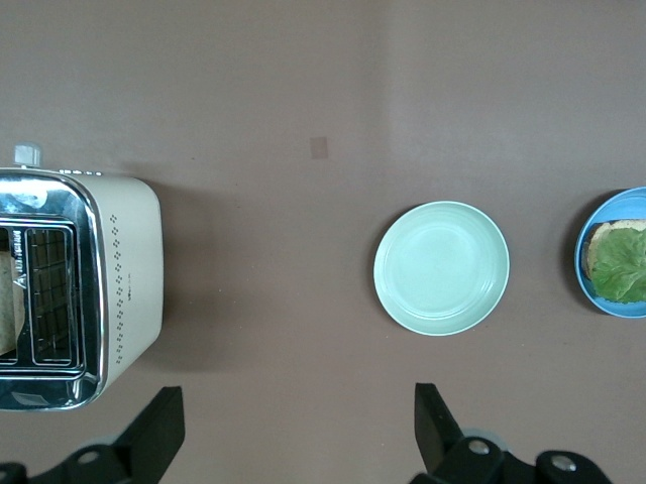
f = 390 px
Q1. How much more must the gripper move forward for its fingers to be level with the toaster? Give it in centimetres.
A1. 21.7

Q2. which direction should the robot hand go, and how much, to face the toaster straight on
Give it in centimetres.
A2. 22.7 left and 3.5 up

